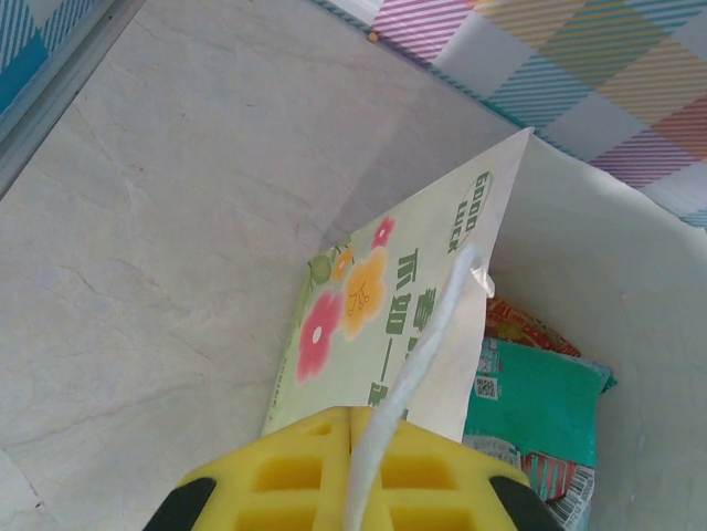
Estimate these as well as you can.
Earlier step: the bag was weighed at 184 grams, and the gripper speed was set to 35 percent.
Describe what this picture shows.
A yellow gripper is positioned by an open paper bag with flowers printed on it and packets inside, on a pale marbled surface near checked fabric.
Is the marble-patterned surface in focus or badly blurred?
Mostly in focus
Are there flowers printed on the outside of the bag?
Yes, there are.
what is distance of the teal-green packet located at (x=537, y=398) to the camera
21.9 centimeters.
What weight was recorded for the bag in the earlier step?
The bag was recorded at 184 grams.
